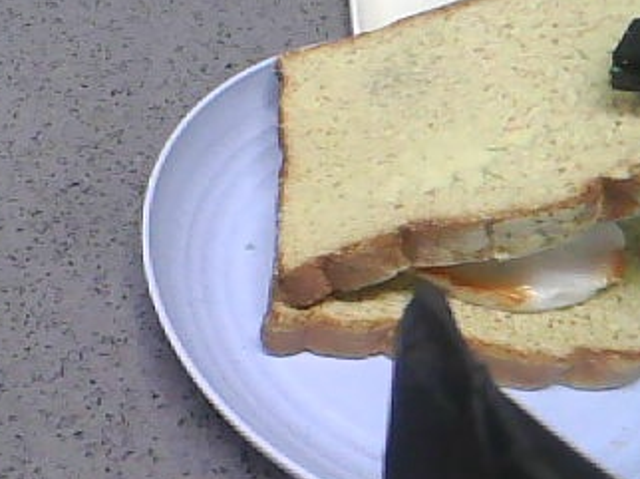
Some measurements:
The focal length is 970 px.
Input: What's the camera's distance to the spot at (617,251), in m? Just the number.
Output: 0.354
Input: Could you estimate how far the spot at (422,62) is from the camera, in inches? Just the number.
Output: 13.8
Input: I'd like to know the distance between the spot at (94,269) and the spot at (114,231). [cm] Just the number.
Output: 2.0
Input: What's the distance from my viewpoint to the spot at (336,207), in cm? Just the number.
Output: 32.4
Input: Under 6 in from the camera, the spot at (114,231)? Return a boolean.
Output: False
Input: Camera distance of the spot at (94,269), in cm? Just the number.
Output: 35.5
